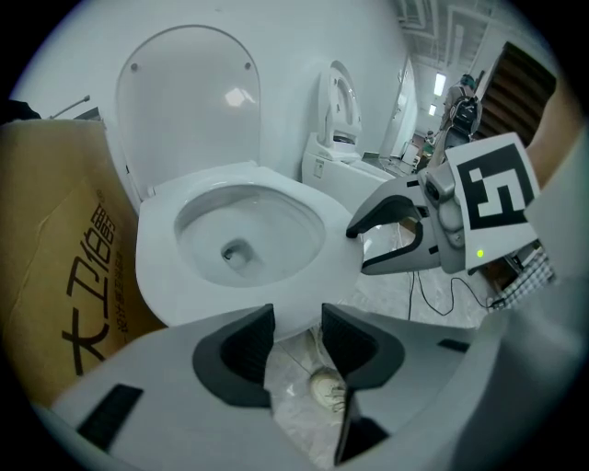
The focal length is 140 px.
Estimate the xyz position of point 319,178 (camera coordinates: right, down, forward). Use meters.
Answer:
(0.150, -0.344, 0.780)

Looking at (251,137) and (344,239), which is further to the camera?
(251,137)

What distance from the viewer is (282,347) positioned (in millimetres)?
417

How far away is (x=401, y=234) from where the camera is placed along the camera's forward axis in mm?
998

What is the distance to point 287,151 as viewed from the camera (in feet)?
2.606

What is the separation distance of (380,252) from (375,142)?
1.888 meters

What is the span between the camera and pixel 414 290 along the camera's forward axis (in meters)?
0.620

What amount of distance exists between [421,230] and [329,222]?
0.375ft

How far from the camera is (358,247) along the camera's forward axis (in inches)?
6.50

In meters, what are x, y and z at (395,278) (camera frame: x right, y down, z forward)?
(0.579, 0.245, 0.677)

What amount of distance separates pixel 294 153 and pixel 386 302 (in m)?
1.029

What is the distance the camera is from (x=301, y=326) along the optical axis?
0.345 ft

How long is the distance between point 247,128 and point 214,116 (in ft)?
0.324

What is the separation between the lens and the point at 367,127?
132.2 centimetres

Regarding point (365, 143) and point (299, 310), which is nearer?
point (299, 310)

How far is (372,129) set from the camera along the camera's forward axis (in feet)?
4.672

